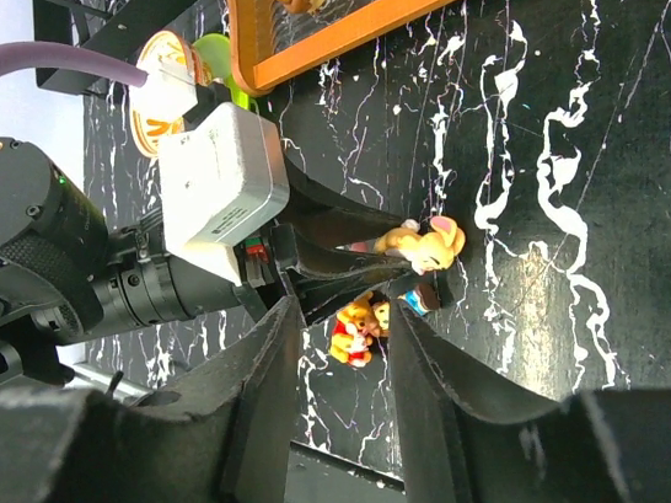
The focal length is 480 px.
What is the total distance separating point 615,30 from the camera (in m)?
0.235

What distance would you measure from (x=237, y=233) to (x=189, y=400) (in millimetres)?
117

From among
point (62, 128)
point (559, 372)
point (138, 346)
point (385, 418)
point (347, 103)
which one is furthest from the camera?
point (62, 128)

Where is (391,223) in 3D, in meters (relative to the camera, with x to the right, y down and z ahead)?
(0.036, -0.018, 0.308)

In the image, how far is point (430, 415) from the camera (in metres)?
0.073

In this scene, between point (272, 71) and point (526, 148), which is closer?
point (526, 148)

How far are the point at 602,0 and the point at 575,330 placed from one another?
0.171m

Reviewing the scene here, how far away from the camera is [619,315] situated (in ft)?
0.772

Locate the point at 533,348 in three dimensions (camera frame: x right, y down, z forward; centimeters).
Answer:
(11.1, 5.4, 26.6)

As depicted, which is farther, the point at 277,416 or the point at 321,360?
the point at 321,360

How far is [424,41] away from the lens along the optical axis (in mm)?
315

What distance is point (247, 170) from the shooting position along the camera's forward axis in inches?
6.54

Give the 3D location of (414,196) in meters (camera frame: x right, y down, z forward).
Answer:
(0.053, -0.037, 0.321)

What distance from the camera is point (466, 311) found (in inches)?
11.63

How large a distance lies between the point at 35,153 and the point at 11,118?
2.101ft

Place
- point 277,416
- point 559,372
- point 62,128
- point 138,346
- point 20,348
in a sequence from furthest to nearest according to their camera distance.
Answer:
point 62,128, point 138,346, point 559,372, point 20,348, point 277,416

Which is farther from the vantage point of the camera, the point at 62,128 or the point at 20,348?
the point at 62,128

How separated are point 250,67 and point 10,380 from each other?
28.5 cm

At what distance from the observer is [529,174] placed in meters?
0.267

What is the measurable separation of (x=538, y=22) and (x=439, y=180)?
4.12 inches

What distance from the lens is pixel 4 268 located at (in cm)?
18.4

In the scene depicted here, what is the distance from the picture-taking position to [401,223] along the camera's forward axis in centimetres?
31.4

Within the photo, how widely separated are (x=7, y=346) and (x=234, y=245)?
0.421ft
